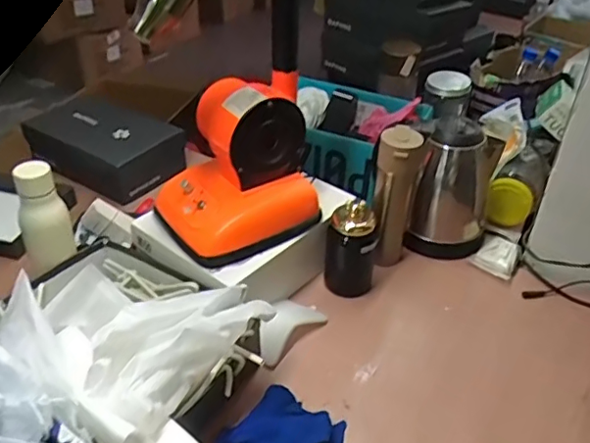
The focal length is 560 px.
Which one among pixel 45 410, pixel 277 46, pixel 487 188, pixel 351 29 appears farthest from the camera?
pixel 351 29

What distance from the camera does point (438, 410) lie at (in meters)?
0.73

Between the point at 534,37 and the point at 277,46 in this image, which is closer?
the point at 277,46

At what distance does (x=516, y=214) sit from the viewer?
3.285ft

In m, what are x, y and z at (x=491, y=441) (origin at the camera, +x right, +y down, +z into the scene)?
(0.248, 0.278, 0.703)

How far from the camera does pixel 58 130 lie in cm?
109.9

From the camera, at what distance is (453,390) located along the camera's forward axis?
75.3 cm

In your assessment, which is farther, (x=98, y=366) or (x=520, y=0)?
(x=520, y=0)

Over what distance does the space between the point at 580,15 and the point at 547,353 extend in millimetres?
1246

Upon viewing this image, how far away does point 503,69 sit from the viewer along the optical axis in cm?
120.0

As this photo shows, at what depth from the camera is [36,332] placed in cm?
57.5

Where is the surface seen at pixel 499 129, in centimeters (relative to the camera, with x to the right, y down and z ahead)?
(40.3, -18.1, 109.7)

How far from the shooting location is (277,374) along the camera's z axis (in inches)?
30.26

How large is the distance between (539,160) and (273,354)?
2.145 ft

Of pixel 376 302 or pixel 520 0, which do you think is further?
pixel 520 0

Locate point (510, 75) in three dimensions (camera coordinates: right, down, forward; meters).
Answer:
(0.458, -0.310, 1.185)

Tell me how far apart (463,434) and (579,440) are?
144 millimetres

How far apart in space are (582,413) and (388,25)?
85.8 centimetres

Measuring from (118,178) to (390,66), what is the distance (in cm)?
58.2

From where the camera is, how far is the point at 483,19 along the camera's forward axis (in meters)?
1.66

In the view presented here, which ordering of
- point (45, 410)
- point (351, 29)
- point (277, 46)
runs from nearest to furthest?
point (45, 410) < point (277, 46) < point (351, 29)

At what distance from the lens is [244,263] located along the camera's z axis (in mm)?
778

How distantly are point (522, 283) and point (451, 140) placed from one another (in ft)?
0.87
